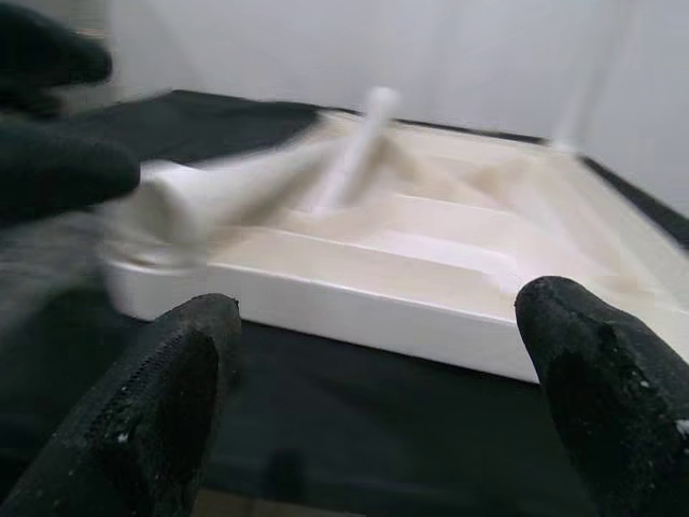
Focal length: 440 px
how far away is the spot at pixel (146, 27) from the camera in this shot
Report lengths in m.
approx. 0.876 m
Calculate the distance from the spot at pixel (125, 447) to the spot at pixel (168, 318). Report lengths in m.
approx. 0.029 m
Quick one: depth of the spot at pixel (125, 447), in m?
approx. 0.057 m
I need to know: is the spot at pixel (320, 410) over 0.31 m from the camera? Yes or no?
no
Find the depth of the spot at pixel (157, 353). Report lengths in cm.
approx. 7.0 cm
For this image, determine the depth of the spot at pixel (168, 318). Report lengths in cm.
approx. 8.2 cm
